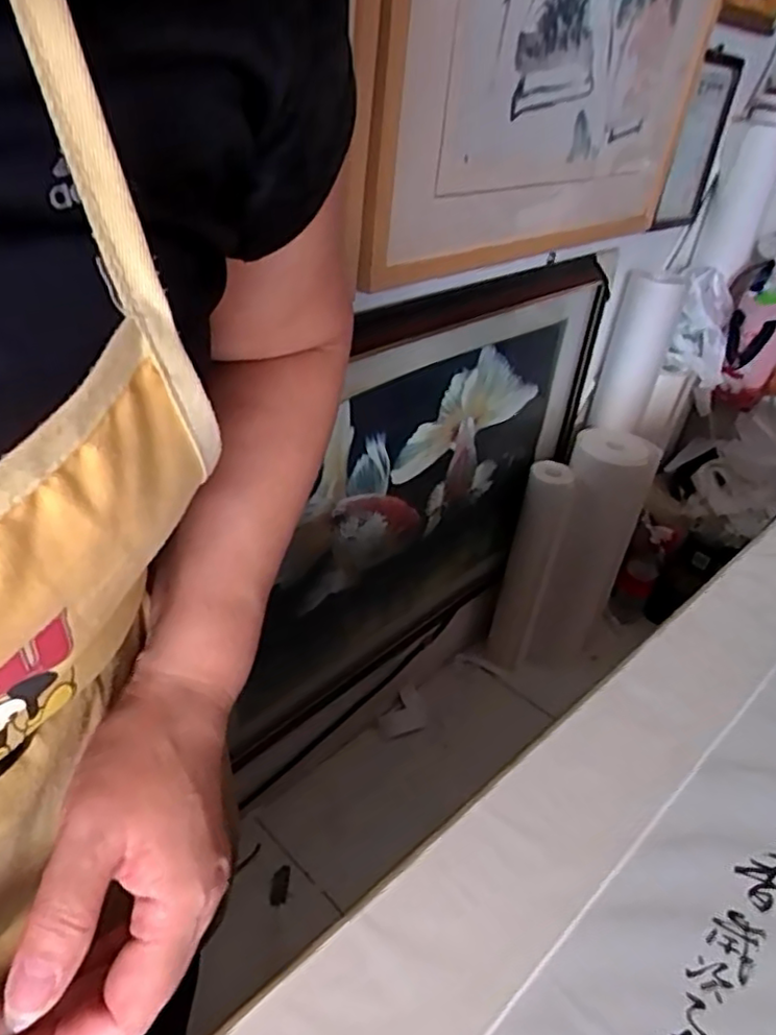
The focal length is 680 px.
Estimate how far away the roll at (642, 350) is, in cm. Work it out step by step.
Edge pixels: (660, 273), (613, 431)
Physical span ~ 35.2 cm
Span in pixels = sqrt((660 - 613)**2 + (431 - 273)**2) = 165 px
Distance = focal length * physical span / span in pixels = 680 * 35.2 / 165 = 145.1 cm
